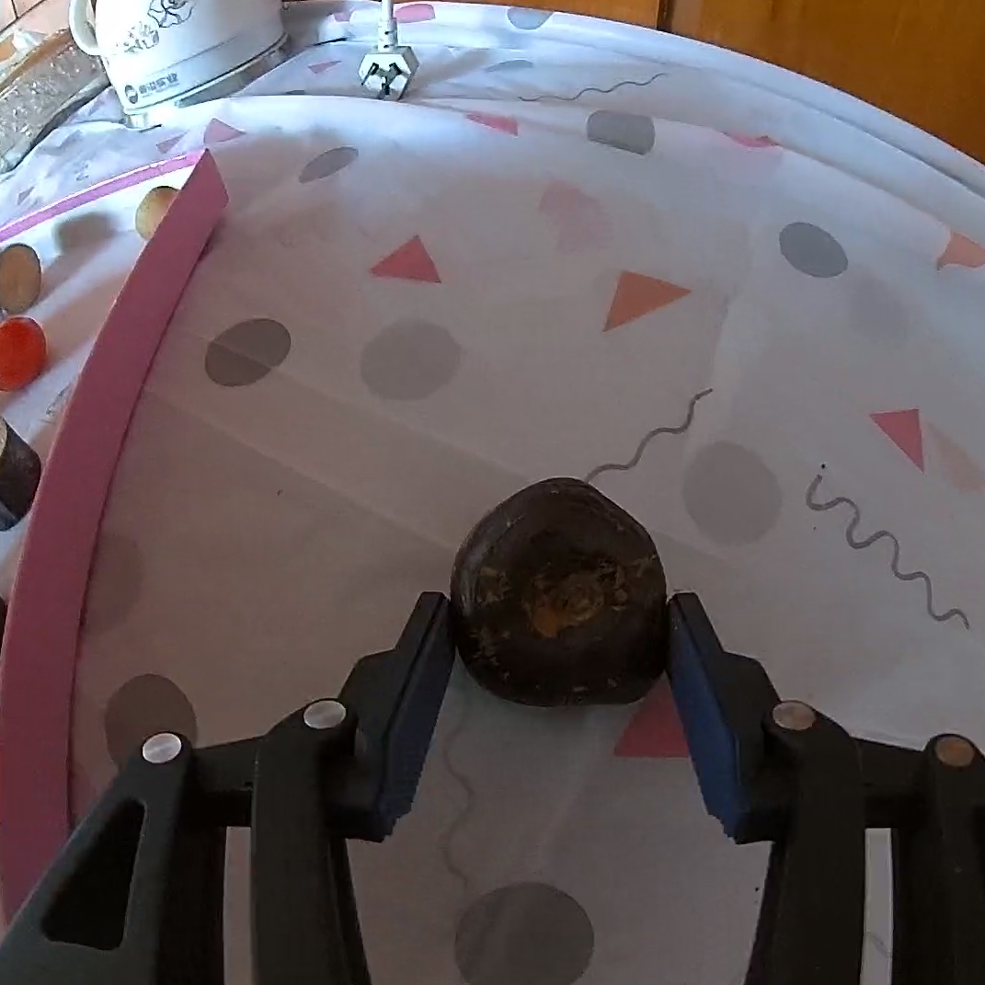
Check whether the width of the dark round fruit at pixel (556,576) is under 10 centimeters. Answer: Yes
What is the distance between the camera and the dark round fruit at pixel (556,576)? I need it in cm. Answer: Close to 11.1 centimeters.
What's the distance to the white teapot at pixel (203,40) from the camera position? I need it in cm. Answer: I'd estimate 25.5 centimeters.
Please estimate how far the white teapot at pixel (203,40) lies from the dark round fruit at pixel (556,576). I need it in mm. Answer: It comes to 424 millimeters.
